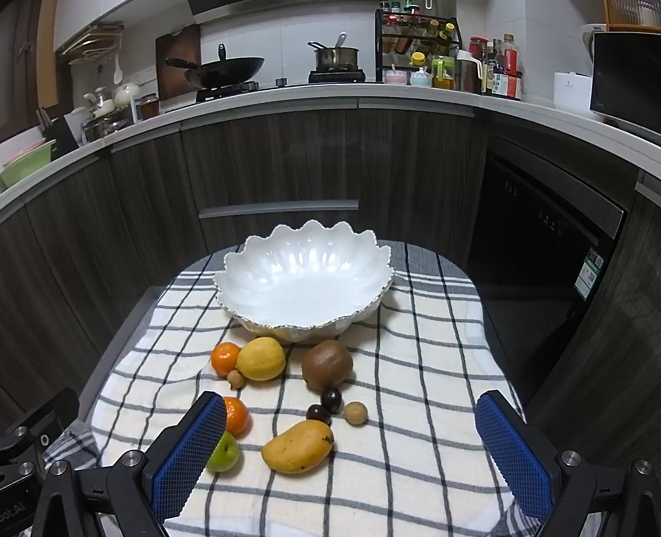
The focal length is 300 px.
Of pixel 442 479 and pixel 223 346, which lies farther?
pixel 223 346

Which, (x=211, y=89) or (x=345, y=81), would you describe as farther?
(x=211, y=89)

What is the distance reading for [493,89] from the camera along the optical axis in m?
0.77

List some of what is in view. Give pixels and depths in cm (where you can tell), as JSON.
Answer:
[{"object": "dishwasher", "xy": [543, 241], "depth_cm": 52.8}, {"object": "lemon", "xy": [261, 358], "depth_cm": 34.9}, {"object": "green apple", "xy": [223, 452]}, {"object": "mango", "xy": [298, 446], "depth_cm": 25.8}, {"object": "white scalloped bowl", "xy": [304, 283], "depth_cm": 53.3}, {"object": "kiwi", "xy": [327, 363], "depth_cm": 33.9}]

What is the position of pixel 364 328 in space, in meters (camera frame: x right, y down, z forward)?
(0.051, 0.089, 0.443)

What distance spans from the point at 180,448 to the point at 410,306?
1.449ft

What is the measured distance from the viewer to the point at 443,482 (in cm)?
23.8

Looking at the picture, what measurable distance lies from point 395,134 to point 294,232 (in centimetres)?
51.2

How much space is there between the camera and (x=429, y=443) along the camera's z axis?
0.920 ft

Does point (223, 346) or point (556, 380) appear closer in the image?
point (223, 346)

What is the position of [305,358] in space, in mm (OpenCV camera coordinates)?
(-31, 109, 357)

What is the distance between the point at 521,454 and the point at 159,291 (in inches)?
59.21

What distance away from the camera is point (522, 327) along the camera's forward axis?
2.050 feet

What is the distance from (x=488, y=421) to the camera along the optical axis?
8.7cm

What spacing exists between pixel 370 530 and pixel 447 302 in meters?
0.37

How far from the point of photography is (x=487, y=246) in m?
0.85

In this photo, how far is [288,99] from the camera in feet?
2.69

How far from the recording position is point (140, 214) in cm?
106.1
